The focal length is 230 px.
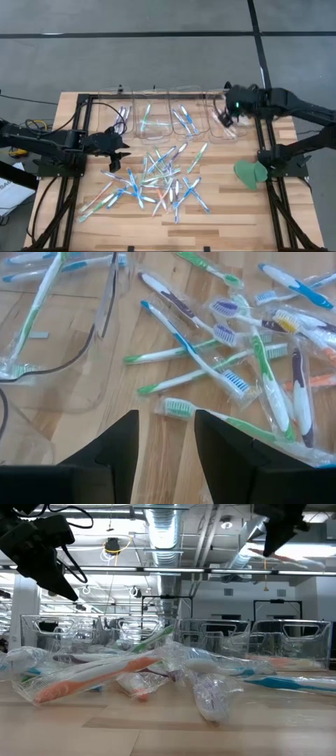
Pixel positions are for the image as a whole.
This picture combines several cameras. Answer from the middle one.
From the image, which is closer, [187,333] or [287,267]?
[187,333]

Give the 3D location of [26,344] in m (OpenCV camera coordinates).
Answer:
(-0.177, -0.042, 0.269)

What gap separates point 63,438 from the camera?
22.0cm

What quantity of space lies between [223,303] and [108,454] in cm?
24.1

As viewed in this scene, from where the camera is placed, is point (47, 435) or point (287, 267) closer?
point (47, 435)

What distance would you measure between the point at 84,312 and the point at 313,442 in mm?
299

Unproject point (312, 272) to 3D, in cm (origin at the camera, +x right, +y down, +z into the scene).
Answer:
(21.9, -16.1, 36.2)

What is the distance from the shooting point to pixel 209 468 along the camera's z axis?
90 mm

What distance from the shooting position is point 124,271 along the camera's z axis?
341mm

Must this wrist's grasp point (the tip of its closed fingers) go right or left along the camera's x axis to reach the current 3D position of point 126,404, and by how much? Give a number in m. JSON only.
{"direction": "left", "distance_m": 0.046}

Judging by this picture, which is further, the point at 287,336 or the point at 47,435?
the point at 287,336

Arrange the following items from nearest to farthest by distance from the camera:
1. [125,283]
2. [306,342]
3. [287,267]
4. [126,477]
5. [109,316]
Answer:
[126,477], [306,342], [109,316], [125,283], [287,267]

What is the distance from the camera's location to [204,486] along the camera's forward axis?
21.1 centimetres

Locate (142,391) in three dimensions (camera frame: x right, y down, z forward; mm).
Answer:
(-28, 14, 245)

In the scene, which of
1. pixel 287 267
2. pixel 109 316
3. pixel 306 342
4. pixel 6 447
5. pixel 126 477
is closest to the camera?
pixel 126 477

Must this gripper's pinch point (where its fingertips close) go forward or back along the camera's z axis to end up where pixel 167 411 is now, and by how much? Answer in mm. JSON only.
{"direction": "forward", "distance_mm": 123}

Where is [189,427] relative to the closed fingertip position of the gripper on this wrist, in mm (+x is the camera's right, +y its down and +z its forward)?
(20, 31, 126)

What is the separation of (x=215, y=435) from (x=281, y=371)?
224 millimetres

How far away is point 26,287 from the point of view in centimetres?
31.3

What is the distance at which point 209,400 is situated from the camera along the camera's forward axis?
0.250m

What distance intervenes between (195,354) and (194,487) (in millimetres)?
133

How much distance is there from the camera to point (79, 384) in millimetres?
249

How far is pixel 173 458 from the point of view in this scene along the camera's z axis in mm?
220

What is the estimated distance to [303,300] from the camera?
1.085 feet

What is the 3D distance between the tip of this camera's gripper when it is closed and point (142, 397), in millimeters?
140

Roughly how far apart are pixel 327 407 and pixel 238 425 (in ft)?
0.340

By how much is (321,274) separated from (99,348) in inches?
13.77
